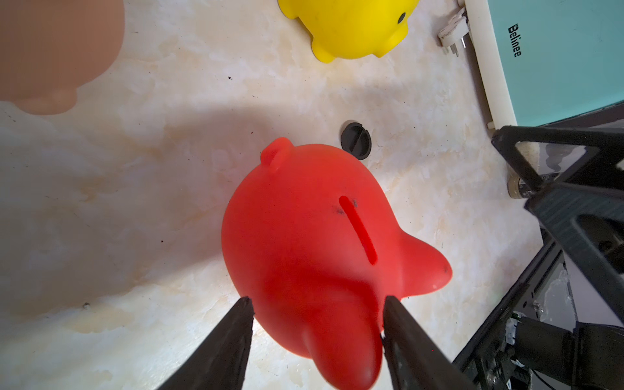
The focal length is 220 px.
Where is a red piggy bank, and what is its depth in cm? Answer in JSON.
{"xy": [319, 252], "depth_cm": 9.4}
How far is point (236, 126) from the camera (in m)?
0.18
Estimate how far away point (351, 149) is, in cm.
22.8
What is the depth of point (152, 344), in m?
0.14
